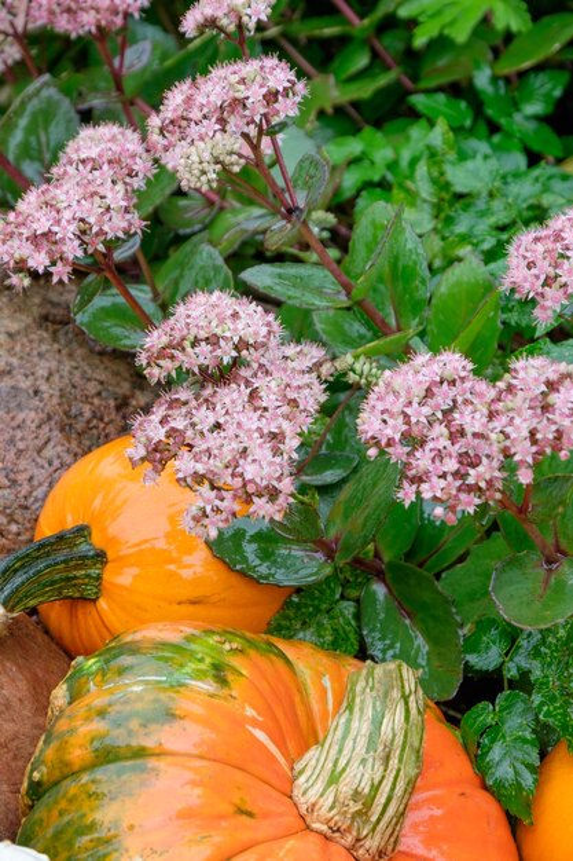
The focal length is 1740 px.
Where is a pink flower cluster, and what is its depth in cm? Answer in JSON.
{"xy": [228, 407], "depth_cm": 85.1}
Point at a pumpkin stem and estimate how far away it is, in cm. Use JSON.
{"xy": [366, 762], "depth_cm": 82.3}
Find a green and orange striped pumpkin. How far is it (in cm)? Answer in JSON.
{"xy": [250, 759], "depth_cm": 83.7}
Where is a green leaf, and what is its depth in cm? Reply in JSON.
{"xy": [414, 627], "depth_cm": 97.1}
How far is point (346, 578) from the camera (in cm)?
102.1
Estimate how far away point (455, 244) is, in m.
1.175
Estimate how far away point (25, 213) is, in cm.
94.7
